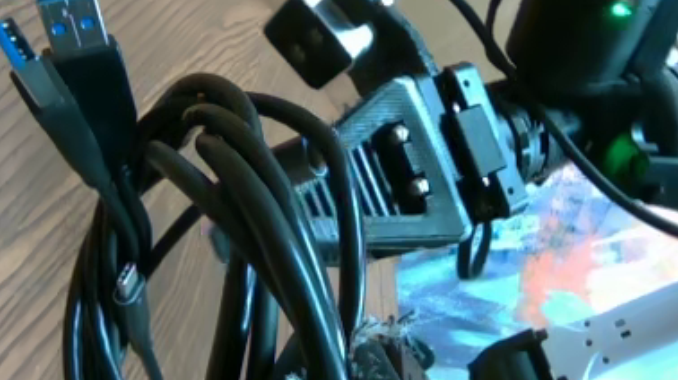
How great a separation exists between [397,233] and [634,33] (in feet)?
0.473

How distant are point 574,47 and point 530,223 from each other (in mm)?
886

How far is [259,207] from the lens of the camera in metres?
0.085

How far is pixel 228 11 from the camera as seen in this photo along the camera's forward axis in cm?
72.3

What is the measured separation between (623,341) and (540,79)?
299 millimetres

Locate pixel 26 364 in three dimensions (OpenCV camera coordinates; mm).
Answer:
(-133, 74, 253)

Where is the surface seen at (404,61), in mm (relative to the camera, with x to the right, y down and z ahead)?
(27, -54, 241)

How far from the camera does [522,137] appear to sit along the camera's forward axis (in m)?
0.263

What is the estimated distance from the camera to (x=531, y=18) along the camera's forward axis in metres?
0.259

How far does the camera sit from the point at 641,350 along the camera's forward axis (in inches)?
18.12

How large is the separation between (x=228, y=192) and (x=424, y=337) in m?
1.210

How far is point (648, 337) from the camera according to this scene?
463 millimetres

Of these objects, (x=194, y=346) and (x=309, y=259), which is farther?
(x=194, y=346)

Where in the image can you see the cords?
(268,214)

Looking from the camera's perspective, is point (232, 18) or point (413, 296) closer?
point (232, 18)

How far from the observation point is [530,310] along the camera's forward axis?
1198mm

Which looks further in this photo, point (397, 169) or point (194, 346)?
point (194, 346)

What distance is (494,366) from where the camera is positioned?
510mm
